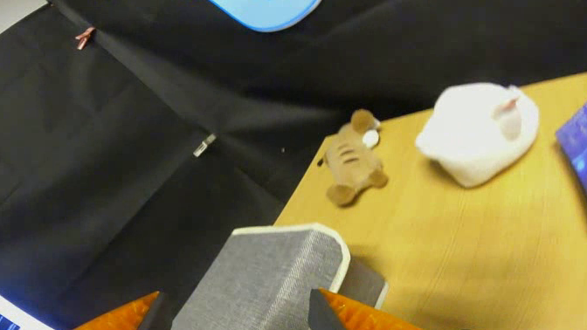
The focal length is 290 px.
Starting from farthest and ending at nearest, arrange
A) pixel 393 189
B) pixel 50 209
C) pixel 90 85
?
pixel 90 85, pixel 50 209, pixel 393 189

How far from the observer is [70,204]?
29.32 inches

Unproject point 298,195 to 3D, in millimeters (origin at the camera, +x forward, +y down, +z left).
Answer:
(748, 90, -14)

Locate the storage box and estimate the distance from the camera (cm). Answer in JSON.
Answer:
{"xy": [365, 285], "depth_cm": 31.9}

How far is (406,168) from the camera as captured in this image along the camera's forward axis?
536 mm

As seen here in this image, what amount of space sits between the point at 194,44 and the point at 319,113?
47.8cm

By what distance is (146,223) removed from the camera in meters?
0.86

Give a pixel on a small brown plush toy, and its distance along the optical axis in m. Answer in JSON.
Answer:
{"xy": [355, 161], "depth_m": 0.564}

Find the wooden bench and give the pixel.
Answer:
(486, 264)

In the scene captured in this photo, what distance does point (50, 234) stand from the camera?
2.221 ft

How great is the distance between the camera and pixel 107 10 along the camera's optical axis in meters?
0.77

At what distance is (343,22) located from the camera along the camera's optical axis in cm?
55.8

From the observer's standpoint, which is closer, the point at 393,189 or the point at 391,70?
the point at 393,189

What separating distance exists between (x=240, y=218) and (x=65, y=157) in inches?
27.89

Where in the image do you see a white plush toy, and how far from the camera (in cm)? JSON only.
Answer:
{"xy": [478, 132], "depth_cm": 32.4}

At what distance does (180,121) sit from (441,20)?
955 mm

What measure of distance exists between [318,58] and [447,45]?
329 millimetres

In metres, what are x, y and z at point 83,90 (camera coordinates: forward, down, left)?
(0.866, -0.356, 0.800)

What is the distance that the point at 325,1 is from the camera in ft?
1.72

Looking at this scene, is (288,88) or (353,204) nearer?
(353,204)

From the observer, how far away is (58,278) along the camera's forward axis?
2.119ft
